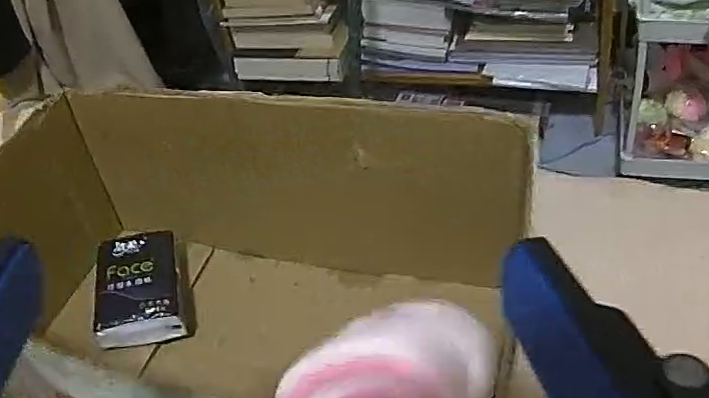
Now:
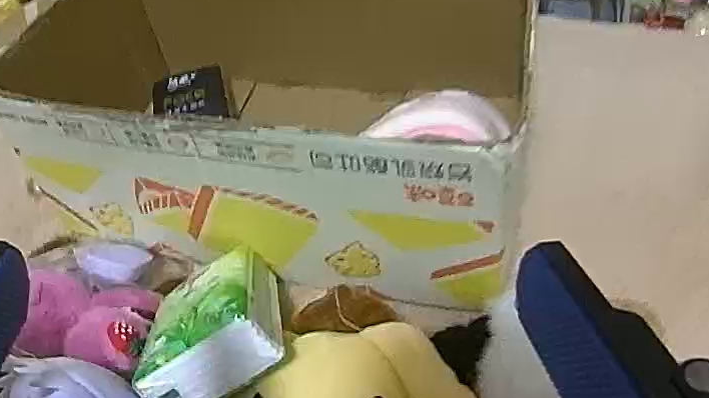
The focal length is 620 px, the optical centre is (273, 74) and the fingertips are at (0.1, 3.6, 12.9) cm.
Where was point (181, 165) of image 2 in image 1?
[99, 395]
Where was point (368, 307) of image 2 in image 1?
out of view
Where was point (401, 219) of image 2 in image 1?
out of view
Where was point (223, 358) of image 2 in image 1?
out of view
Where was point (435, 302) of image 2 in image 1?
out of view
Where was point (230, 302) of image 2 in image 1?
out of view
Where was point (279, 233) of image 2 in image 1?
out of view
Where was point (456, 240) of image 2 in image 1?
out of view
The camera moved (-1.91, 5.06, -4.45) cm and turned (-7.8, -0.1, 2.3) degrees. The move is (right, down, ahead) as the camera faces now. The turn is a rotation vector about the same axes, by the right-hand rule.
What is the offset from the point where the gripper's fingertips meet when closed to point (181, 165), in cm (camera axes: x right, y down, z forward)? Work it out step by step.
Same point in image 1: (99, 395)
Lens distortion: too large to triangulate
Depth by eye ≈ 24.8 cm
Right of the camera = (x - centre x) · depth / focal length = (181 - 273) · 24.8 / 620 = -3.7 cm
Down from the camera = (y - centre y) · depth / focal length = (165 - 74) · 24.8 / 620 = 3.6 cm
From the fingertips = (right, down, depth) - fingertips = (-3.7, 3.6, 24.8) - (0.1, 3.6, 12.9) = (-3.8, 0.0, 11.9) cm
If I closed now, would that point be between the fingertips? no
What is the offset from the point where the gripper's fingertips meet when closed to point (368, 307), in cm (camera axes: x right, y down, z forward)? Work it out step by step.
Same point in image 1: out of view, so can't triangulate
Depth by eye ≈ 23.1 cm
Right of the camera ≈ 3.7 cm
Down from the camera ≈ 9.3 cm
From the fingertips = (right, down, depth) - fingertips = (3.7, 9.3, 23.1) - (0.1, 3.6, 12.9) = (3.6, 5.7, 10.2) cm
If I closed now, would that point be between the fingertips? no
